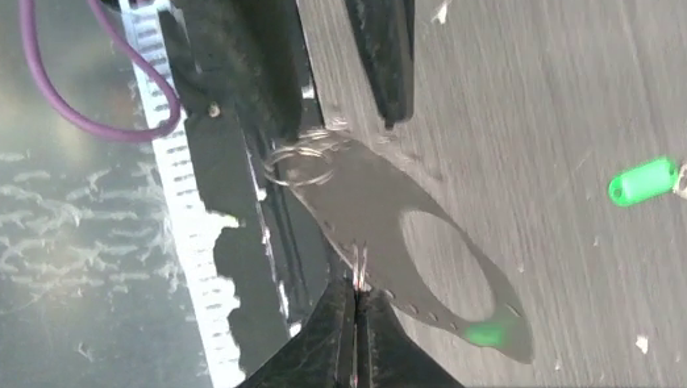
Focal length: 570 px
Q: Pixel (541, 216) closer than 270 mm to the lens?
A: no
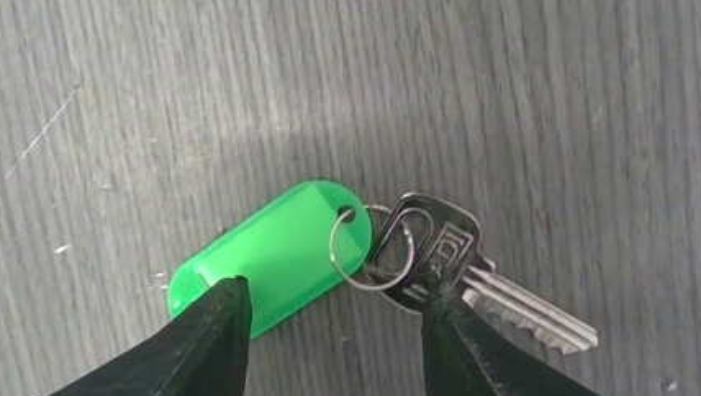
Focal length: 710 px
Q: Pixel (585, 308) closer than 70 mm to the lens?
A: no
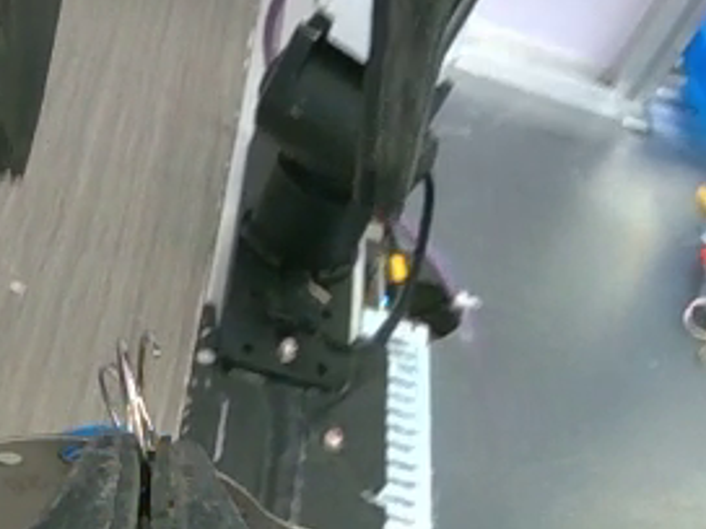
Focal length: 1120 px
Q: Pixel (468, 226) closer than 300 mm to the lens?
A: no
